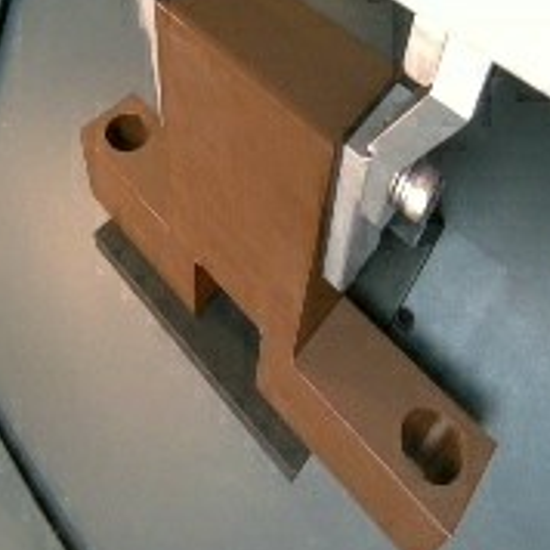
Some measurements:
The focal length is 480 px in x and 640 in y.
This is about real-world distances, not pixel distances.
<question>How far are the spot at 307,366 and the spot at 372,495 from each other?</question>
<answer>3.8 cm</answer>
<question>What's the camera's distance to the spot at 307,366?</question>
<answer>16.3 cm</answer>
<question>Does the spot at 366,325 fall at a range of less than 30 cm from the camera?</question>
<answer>yes</answer>
